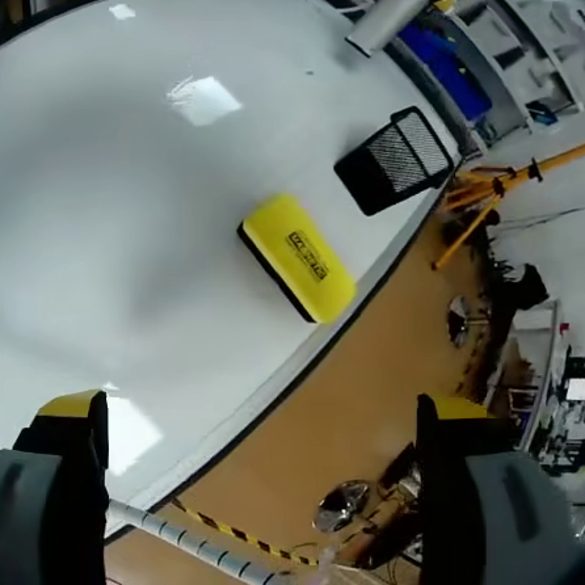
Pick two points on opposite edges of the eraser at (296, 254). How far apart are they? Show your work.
Real size ≈ 11.2 cm
Opposite edges: (257, 204), (342, 312)
Apparent size = √((342 − 257)² + (312 − 204)²) = 137 px
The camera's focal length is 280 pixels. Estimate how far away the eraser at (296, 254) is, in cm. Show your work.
Distance from the camera = focal length × real size / apparent size = 280 × 11.2 / 137 = 22.9 cm
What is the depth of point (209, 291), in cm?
21.5
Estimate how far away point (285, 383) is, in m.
0.228
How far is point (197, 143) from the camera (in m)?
0.228
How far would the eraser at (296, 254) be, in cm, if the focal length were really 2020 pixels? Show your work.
Distance from the camera = focal length × real size / apparent size = 2020 × 11.2 / 137 = 165.1 cm
